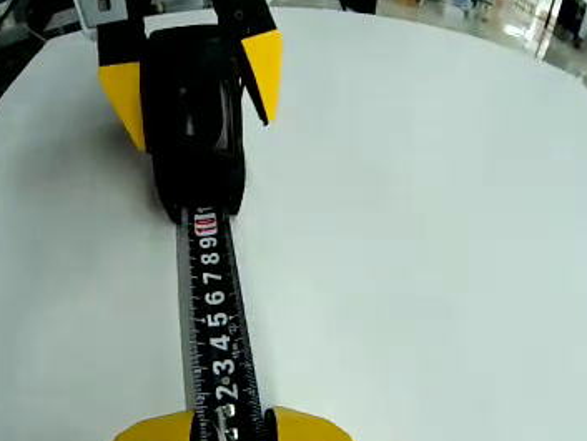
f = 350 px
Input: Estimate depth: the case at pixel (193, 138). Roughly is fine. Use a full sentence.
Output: The camera's distance to the case at pixel (193, 138) comes out to 16cm.
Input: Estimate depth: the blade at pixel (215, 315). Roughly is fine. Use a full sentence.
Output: The camera's distance to the blade at pixel (215, 315) comes out to 13cm.
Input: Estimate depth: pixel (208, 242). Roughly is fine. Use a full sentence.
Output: The camera's distance to pixel (208, 242) comes out to 16cm.
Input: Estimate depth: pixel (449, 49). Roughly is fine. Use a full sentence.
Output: The camera's distance to pixel (449, 49) comes out to 45cm.
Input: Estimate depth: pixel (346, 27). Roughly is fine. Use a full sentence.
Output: The camera's distance to pixel (346, 27) comes out to 43cm.
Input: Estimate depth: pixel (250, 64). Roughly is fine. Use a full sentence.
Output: The camera's distance to pixel (250, 64) comes out to 18cm.
